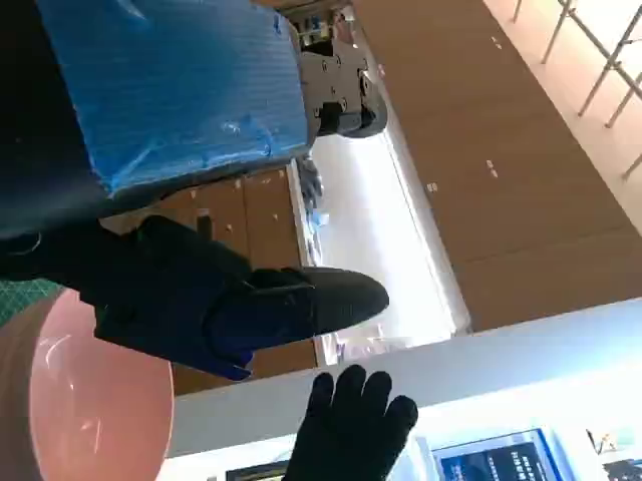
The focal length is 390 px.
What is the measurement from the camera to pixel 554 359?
94.5cm

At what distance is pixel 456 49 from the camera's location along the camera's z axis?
8.328 feet

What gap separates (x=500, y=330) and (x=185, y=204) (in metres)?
1.907

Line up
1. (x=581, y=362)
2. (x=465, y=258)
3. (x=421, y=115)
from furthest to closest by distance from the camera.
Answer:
(x=421, y=115) → (x=465, y=258) → (x=581, y=362)

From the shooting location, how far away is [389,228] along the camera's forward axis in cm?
235.3

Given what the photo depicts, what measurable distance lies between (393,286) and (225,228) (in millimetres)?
992

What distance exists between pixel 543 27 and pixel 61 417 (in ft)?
12.203

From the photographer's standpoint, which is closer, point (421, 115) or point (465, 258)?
point (465, 258)

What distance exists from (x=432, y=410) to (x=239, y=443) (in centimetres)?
50.4

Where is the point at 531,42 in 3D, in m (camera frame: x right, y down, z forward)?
(1.586, -1.506, 2.921)

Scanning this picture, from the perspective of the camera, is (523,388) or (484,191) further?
(484,191)

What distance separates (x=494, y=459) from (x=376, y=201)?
1.699 m

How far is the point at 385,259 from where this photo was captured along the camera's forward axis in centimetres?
226.5

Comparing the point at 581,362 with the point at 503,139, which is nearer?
the point at 581,362

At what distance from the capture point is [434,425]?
1.030 m

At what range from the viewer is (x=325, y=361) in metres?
1.726

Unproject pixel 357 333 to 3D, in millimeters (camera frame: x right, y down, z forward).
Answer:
(201, 479, 2091)

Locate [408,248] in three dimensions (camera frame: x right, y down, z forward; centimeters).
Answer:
(51.1, 2.9, 226.2)

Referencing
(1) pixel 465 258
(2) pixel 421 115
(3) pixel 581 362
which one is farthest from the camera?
(2) pixel 421 115

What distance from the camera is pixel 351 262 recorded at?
230.0 centimetres

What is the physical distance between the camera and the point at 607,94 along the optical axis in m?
2.595

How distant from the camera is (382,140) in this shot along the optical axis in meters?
2.638

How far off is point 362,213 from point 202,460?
1.694 m
